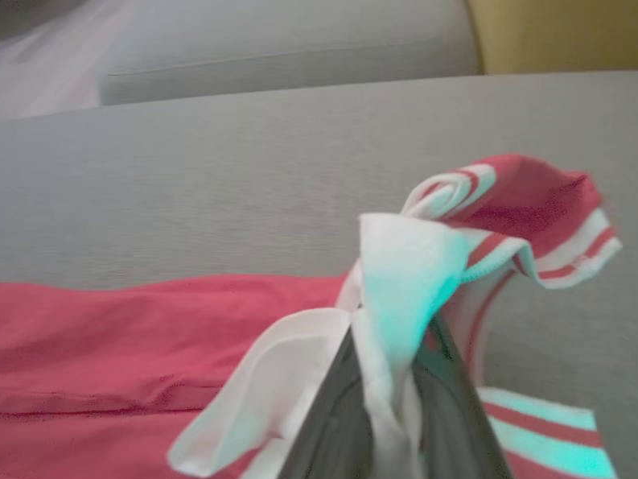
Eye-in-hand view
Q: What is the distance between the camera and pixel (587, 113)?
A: Around 301 millimetres.
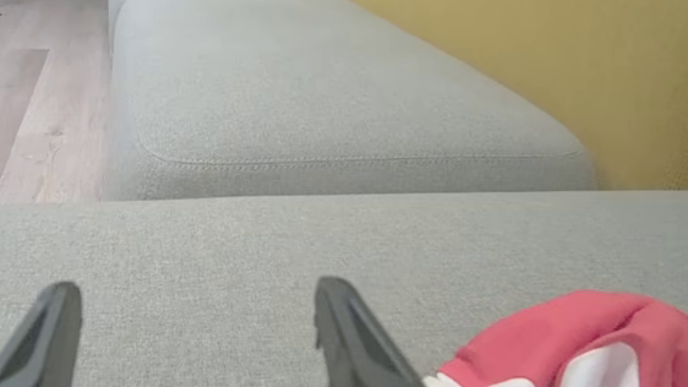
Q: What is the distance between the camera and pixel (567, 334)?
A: Around 253 millimetres.
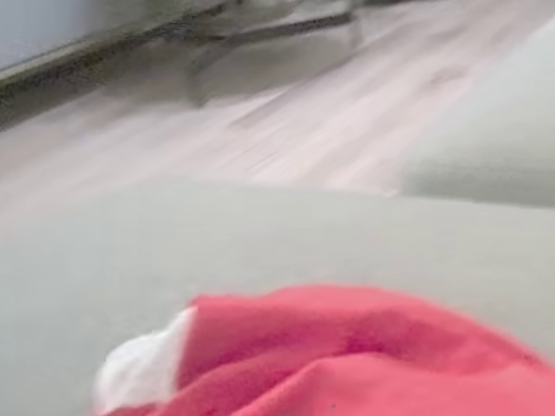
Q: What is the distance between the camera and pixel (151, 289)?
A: Around 463 millimetres.
